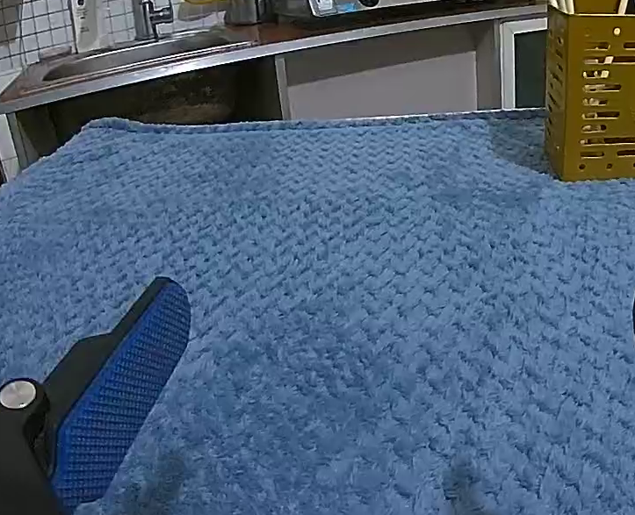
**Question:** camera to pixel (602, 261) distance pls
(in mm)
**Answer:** 284 millimetres.

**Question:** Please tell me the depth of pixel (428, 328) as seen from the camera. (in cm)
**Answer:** 26.7 centimetres.

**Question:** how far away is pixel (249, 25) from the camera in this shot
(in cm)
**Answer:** It's about 139.7 centimetres away.

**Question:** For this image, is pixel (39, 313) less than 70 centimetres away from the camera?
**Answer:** yes

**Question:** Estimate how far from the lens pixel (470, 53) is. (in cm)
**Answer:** Its depth is about 130.2 centimetres.

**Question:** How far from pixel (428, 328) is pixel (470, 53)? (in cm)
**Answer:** About 122.7 centimetres.

